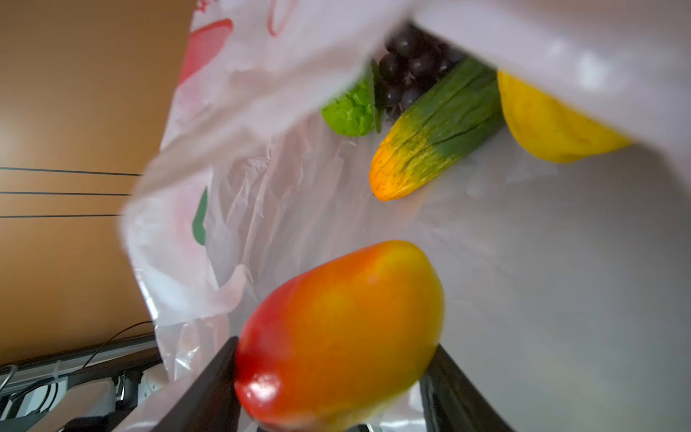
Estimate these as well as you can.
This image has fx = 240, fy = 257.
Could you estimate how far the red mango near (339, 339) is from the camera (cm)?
7 cm
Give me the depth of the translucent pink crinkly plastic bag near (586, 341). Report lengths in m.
0.13 m
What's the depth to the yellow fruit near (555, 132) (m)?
0.08 m
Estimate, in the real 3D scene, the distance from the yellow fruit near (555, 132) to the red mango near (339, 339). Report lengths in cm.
10 cm
